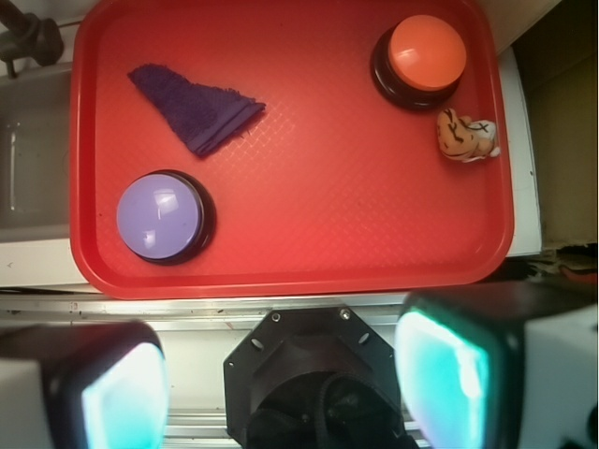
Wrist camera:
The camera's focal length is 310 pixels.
### Find the distance between pixel (x=533, y=264) and the camera. (Unit: centimeters) Number only.
29.0

### Find the distance between pixel (x=88, y=257) and the camera. (Unit: centimeters) Number only.
27.8

### Find the distance between pixel (x=201, y=299) and the camera. (Unit: centimeters) Number only.
28.4

### Find the distance between pixel (x=223, y=357) and the camera. (Unit: centimeters) Number only.
28.2

